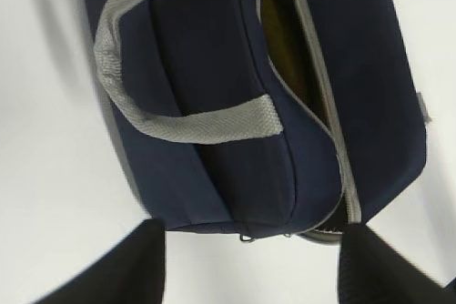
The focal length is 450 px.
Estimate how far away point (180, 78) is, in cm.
27.6
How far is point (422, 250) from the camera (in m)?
0.556
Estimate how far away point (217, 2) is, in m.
0.235
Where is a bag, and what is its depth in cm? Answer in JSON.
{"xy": [253, 72], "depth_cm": 22.8}
